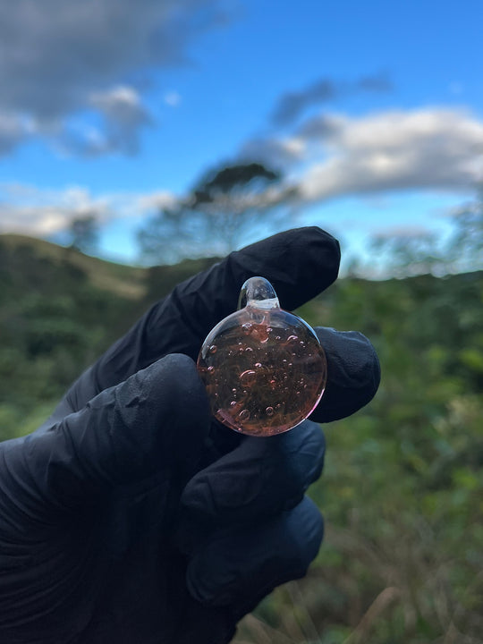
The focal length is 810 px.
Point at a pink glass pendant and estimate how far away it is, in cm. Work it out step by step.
Position in the image: (262, 365)
Edge pixels: (255, 277), (267, 435)
Size in the image = sqrt((267 - 255)^2 + (435 - 277)^2) = 158 px
True size ≈ 3.8 cm
Depth = focal length * true size / size in the image = 810 * 3.8 / 158 = 19.5 cm
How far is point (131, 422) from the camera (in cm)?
20.3
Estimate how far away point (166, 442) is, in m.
0.204
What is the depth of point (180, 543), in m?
0.249
